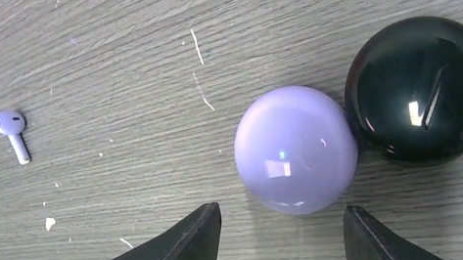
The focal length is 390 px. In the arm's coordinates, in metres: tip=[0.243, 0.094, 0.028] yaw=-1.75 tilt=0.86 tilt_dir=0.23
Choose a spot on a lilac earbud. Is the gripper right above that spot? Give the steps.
Lilac earbud: pixel (10, 123)
Going straight down, the gripper lands at: (280, 213)
Gap right in the image ≈ -0.180 m
Gap up in the image ≈ 0.036 m
Image right, in the arm's axes = (cos(yaw), sin(yaw)) = (cos(-1.75), sin(-1.75)) = (-0.178, -0.984)
Image up, in the arm's axes = (-sin(yaw), cos(yaw)) = (0.984, -0.178)
Move = gap right × image right + gap up × image up = -0.180 × (-0.178, -0.984) + 0.036 × (0.984, -0.178) = (0.067, 0.171) m
Goal = tip + move = (0.243, 0.094) + (0.067, 0.171) = (0.310, 0.265) m
Distance to move = √(0.067² + 0.171²) = 0.184 m
Lined up (within 0.02 m)? 0.184 ≥ 0.02, so no
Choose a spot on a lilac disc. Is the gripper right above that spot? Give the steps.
Lilac disc: pixel (295, 141)
Going straight down, the gripper lands at: (280, 213)
Gap right in the image ≈ 0.010 m
Gap up in the image ≈ 0.029 m
Image right, in the arm's axes = (cos(yaw), sin(yaw)) = (cos(-1.75), sin(-1.75)) = (-0.178, -0.984)
Image up, in the arm's axes = (-sin(yaw), cos(yaw)) = (0.984, -0.178)
Move = gap right × image right + gap up × image up = 0.010 × (-0.178, -0.984) + 0.029 × (0.984, -0.178) = (0.027, -0.015) m
Goal = tip + move = (0.243, 0.094) + (0.027, -0.015) = (0.270, 0.079) m
Distance to move = √(0.027² + (-0.015)²) = 0.031 m
Lined up (within 0.02 m)? 0.031 ≥ 0.02, so no
